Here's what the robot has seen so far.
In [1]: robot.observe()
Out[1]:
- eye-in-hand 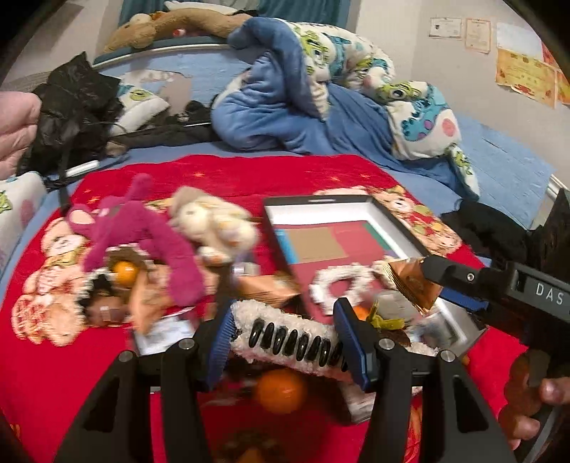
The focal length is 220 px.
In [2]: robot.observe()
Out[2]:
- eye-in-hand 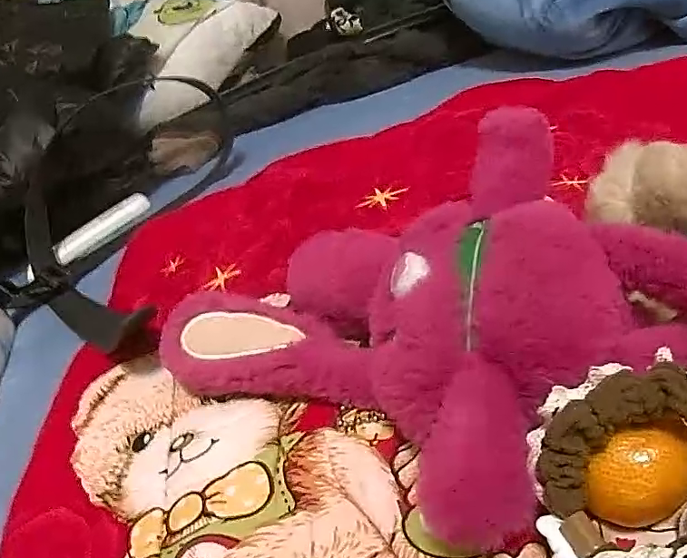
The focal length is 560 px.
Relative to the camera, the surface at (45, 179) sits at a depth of fifty-eight centimetres.
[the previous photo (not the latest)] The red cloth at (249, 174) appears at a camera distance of forty-nine centimetres.
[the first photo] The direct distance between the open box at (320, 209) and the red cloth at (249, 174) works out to twenty-one centimetres.
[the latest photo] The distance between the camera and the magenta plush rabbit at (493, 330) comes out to sixteen centimetres.
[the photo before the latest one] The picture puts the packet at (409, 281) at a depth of fourteen centimetres.
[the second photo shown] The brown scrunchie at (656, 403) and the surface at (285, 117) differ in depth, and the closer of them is the brown scrunchie at (656, 403).
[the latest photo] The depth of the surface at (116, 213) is sixty-three centimetres.
